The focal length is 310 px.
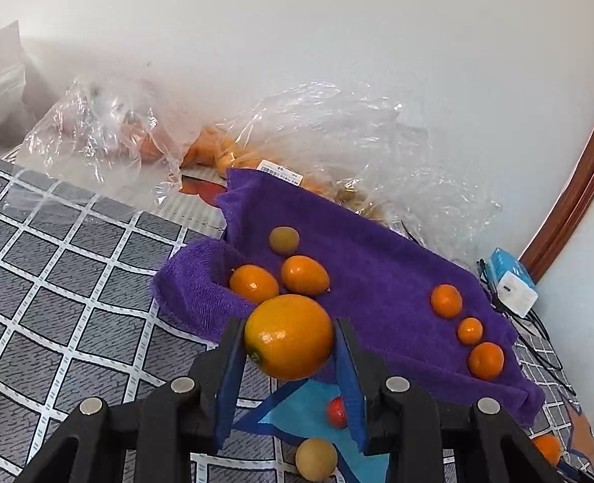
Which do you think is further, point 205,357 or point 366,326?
point 366,326

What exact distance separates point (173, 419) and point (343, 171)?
1.333 feet

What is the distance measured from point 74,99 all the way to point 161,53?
18.8cm

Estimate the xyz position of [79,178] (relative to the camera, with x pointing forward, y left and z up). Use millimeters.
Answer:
(222, 192, 57)

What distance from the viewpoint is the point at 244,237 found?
0.815 feet

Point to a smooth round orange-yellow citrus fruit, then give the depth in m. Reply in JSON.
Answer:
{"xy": [289, 336], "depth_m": 0.102}

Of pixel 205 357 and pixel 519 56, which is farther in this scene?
pixel 519 56

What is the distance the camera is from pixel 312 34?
37.4cm

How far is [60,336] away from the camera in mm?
134

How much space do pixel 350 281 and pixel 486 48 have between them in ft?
1.521

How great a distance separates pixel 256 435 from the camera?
146 millimetres

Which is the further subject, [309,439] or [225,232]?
[225,232]

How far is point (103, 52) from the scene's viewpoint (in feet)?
1.147

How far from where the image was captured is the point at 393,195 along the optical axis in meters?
0.432

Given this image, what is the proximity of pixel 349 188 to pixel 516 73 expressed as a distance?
1.322 feet

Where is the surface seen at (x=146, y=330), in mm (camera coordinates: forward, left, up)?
(163, 89, -53)

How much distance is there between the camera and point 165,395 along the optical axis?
68 mm

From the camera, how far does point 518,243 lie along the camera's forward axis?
0.590 metres
